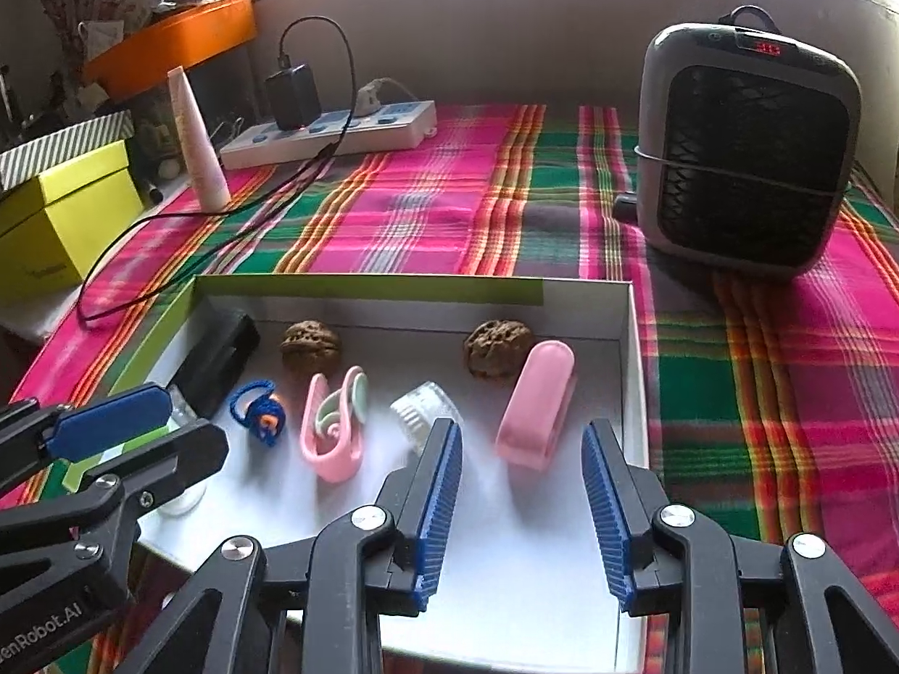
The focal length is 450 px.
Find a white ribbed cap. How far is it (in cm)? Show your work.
Location: (425, 404)
Endpoints: (403, 429), (448, 397)
Apparent span = √((448 − 403)² + (429 − 397)²) = 55 px
Physical span ≈ 2.0 cm
Depth = focal length × physical span / apparent span = 450 × 2.0 / 55 = 16.4 cm
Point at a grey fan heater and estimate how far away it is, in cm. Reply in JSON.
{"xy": [745, 146], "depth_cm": 18.2}
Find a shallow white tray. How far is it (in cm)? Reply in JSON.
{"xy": [412, 298], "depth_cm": 20.0}
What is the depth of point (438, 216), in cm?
29.0
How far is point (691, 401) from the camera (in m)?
0.181
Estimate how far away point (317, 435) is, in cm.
16.2
